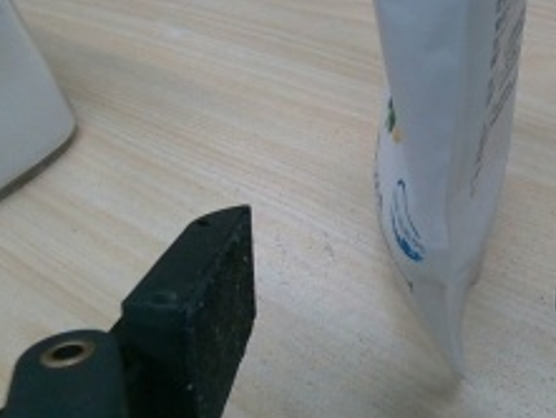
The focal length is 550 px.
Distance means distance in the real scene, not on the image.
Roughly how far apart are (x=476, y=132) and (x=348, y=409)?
0.260 ft

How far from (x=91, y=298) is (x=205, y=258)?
101 mm

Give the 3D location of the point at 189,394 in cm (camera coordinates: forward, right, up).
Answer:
(7.0, -1.1, -2.3)

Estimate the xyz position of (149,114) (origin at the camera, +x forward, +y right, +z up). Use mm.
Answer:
(230, -50, 38)

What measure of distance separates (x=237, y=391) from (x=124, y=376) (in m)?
0.083

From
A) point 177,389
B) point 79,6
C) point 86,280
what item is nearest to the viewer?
point 177,389

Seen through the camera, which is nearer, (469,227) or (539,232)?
(469,227)

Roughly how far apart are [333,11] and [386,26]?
0.658 ft

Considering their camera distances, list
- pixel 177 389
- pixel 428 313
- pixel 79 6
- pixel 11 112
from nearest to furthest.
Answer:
1. pixel 177 389
2. pixel 428 313
3. pixel 11 112
4. pixel 79 6

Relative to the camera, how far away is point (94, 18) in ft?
0.967

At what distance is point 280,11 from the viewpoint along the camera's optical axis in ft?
0.896

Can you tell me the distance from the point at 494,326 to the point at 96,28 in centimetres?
24.0

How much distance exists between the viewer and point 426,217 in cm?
9.8

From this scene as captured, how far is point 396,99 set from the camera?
0.086m

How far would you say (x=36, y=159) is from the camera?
212mm

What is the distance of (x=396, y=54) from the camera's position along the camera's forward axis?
80 millimetres

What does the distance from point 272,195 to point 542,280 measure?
8.9 centimetres

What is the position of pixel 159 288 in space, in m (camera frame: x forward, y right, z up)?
(0.074, -0.015, -0.010)

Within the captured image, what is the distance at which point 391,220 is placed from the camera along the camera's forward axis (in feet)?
0.395

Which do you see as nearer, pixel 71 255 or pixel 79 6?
pixel 71 255

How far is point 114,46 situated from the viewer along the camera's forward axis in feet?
0.890

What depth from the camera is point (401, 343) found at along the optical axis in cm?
14.1

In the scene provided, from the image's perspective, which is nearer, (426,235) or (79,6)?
(426,235)
